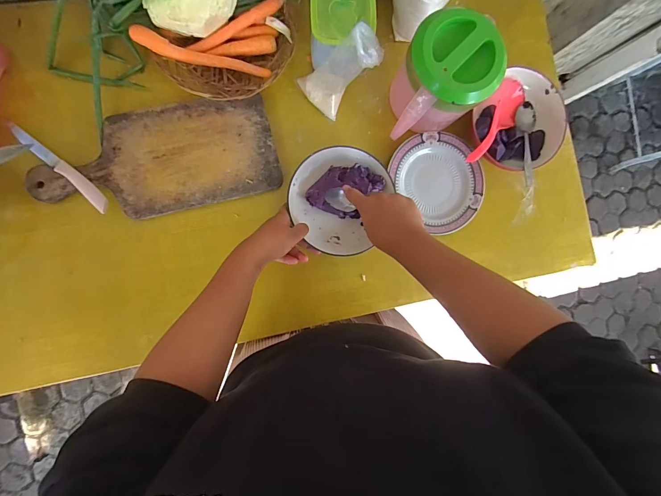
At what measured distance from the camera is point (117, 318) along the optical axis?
1.781 feet

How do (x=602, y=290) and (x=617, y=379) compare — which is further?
(x=602, y=290)

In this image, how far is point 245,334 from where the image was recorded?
0.56 m

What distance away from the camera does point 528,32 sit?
675 millimetres

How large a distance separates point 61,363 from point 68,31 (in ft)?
1.68

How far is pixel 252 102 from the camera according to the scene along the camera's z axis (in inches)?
22.48

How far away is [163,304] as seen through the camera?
55.1 cm

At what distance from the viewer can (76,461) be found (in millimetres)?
262

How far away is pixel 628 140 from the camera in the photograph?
1.58 meters

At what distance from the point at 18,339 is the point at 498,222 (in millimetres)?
816

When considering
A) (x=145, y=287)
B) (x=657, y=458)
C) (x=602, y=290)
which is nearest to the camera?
(x=657, y=458)

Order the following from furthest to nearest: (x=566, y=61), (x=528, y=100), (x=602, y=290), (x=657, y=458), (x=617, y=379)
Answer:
(x=602, y=290)
(x=566, y=61)
(x=528, y=100)
(x=617, y=379)
(x=657, y=458)

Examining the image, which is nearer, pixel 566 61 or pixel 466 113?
pixel 466 113

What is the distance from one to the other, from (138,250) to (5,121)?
0.27 m

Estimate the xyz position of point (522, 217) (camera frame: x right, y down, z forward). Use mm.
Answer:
(360, -58, 646)

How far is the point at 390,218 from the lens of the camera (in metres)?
0.47

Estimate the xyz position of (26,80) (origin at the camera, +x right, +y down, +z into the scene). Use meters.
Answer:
(-0.476, -0.262, 0.539)

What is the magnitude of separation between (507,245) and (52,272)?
76.9cm

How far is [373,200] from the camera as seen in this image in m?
0.49

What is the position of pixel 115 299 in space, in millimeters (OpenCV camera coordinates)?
(-338, 80, 543)

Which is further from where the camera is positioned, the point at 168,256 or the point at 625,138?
the point at 625,138

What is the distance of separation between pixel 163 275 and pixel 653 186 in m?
2.10

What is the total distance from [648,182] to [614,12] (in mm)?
1199
